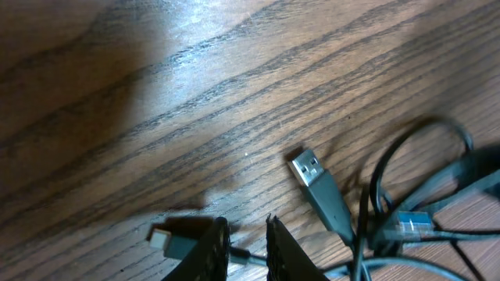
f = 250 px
Measured at the fingertips, my distance to the USB plug at x=320, y=183 is 38 mm.
